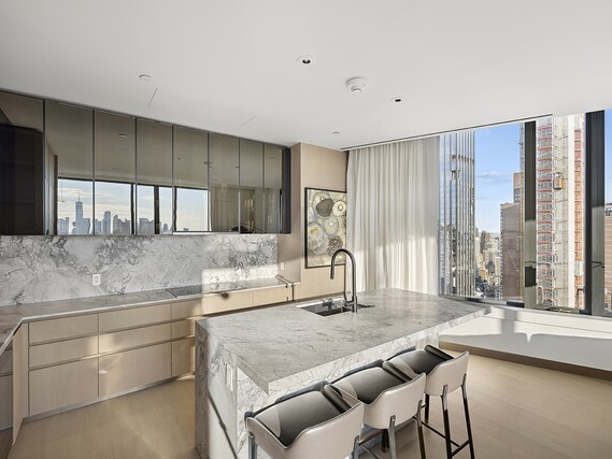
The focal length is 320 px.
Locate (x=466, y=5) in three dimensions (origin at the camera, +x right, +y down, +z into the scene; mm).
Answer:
(811, -1128, 1561)

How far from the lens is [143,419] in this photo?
2.56m

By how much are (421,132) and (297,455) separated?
11.3 ft

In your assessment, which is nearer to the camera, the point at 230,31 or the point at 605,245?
the point at 230,31

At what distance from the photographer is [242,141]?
388 centimetres

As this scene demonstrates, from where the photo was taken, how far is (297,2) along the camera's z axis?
5.22 feet

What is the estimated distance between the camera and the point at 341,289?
458 centimetres

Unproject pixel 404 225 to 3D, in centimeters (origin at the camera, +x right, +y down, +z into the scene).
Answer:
(132, -6, 412)

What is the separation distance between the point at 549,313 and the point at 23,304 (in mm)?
5157

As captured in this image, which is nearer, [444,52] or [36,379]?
[444,52]

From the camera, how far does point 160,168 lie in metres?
3.24

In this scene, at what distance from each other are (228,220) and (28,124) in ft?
6.14

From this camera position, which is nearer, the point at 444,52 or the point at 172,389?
the point at 444,52

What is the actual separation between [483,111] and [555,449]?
2.77m

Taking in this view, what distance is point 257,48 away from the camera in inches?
78.9

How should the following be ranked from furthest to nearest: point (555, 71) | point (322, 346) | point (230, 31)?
point (555, 71)
point (230, 31)
point (322, 346)

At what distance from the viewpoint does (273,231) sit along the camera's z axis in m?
4.14

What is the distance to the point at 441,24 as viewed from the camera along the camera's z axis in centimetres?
171

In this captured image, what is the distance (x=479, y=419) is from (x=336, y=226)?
9.04ft

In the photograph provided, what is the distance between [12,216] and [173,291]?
1487 mm

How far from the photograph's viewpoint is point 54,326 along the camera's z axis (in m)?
2.61

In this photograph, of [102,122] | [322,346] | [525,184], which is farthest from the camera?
[525,184]

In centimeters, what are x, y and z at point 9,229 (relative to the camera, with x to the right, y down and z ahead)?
(-227, 0, 251)
